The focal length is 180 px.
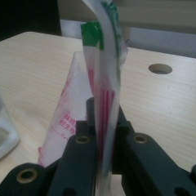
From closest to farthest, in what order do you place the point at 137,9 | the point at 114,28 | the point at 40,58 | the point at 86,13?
the point at 114,28
the point at 40,58
the point at 137,9
the point at 86,13

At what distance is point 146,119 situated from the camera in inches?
11.00

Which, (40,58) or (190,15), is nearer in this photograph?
(40,58)

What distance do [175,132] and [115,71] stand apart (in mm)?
221

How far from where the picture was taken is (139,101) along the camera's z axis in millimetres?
314

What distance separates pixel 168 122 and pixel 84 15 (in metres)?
1.762

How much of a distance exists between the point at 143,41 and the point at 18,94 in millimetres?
2064

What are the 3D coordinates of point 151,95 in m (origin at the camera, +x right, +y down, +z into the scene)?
(0.095, -0.005, 0.327)

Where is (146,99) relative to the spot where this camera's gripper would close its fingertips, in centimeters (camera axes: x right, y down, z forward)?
(8.5, -0.4, 20.6)

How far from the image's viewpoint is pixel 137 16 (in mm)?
1563

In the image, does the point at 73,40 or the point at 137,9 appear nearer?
the point at 73,40

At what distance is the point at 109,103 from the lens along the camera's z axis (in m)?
0.073

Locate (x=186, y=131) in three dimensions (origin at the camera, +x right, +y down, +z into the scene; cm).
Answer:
(12.3, 4.6, 25.8)

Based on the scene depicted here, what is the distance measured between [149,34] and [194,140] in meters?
2.323

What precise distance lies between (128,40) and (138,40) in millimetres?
116

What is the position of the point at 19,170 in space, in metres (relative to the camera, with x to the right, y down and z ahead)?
(-0.025, 0.024, 0.055)

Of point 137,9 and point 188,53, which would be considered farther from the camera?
point 188,53

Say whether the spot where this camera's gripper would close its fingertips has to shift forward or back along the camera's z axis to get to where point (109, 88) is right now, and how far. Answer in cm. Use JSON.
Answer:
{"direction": "back", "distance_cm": 4.2}

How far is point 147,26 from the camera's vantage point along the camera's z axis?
5.171 ft

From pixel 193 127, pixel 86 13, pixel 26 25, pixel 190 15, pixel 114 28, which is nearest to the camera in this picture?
pixel 114 28

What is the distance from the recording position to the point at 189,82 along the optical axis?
352mm

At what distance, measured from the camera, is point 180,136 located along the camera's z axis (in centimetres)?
25.1

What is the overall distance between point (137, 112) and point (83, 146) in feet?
0.772

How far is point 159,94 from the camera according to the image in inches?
12.88

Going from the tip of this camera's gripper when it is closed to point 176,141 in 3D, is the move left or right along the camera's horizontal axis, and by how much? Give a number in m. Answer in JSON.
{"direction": "right", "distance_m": 0.105}

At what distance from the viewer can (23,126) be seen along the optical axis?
277mm

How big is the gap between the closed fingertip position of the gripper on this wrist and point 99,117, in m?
0.037
